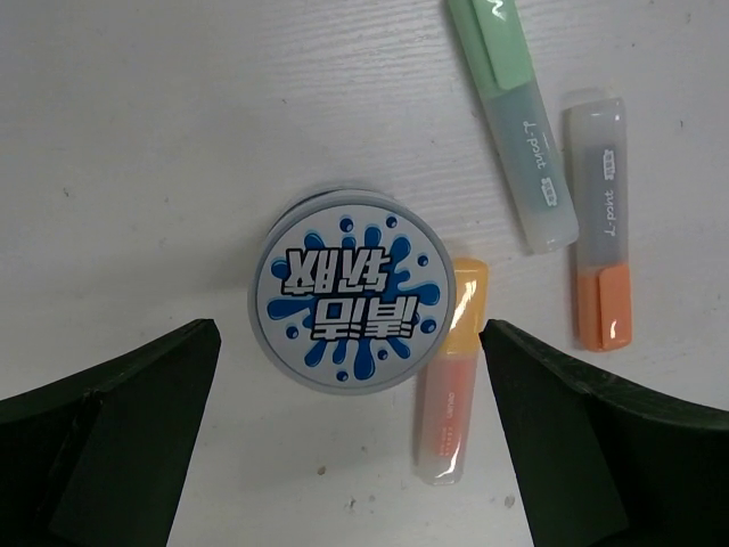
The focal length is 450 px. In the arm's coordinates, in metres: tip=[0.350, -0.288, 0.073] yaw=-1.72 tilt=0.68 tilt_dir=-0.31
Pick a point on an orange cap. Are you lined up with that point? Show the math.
Orange cap: at (604, 290)
Where the gripper would land, going straight down: (350, 328)
Gap right in the picture ≈ 0.122 m
Gap up in the picture ≈ -0.002 m
Picture right, in the arm's axes = (cos(yaw), sin(yaw)) = (cos(-1.72), sin(-1.72)) = (-0.149, -0.989)
Picture up, in the arm's axes = (-sin(yaw), cos(yaw)) = (0.989, -0.149)
Move = gap right * picture right + gap up * picture up = 0.122 * (-0.149, -0.989) + (-0.002) * (0.989, -0.149) = (-0.020, -0.120) m
Goal = tip + move = (0.350, -0.288) + (-0.020, -0.120) = (0.330, -0.408) m
Distance to move = sqrt((-0.020)^2 + (-0.120)^2) = 0.122 m
Lined up (within 0.02 m)? 0.122 >= 0.02, so no
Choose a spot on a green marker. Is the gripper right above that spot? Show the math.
Green marker: at (486, 23)
Where the gripper would land, going straight down: (350, 328)
Gap right in the picture ≈ 0.059 m
Gap up in the picture ≈ 0.108 m
Picture right, in the arm's axes = (cos(yaw), sin(yaw)) = (cos(-1.72), sin(-1.72)) = (-0.149, -0.989)
Picture up, in the arm's axes = (-sin(yaw), cos(yaw)) = (0.989, -0.149)
Move = gap right * picture right + gap up * picture up = 0.059 * (-0.149, -0.989) + 0.108 * (0.989, -0.149) = (0.098, -0.074) m
Goal = tip + move = (0.350, -0.288) + (0.098, -0.074) = (0.448, -0.362) m
Distance to move = sqrt(0.098^2 + (-0.074)^2) = 0.123 m
Lined up (within 0.02 m)? 0.123 >= 0.02, so no
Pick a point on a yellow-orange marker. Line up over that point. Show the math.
Yellow-orange marker: at (449, 373)
Where the gripper would land, going straight down: (350, 328)
Gap right in the picture ≈ 0.048 m
Gap up in the picture ≈ -0.038 m
Picture right, in the arm's axes = (cos(yaw), sin(yaw)) = (cos(-1.72), sin(-1.72)) = (-0.149, -0.989)
Picture up, in the arm's axes = (-sin(yaw), cos(yaw)) = (0.989, -0.149)
Move = gap right * picture right + gap up * picture up = 0.048 * (-0.149, -0.989) + (-0.038) * (0.989, -0.149) = (-0.045, -0.042) m
Goal = tip + move = (0.350, -0.288) + (-0.045, -0.042) = (0.305, -0.330) m
Distance to move = sqrt((-0.045)^2 + (-0.042)^2) = 0.062 m
Lined up already (within 0.02 m)? 0.062 >= 0.02, so no
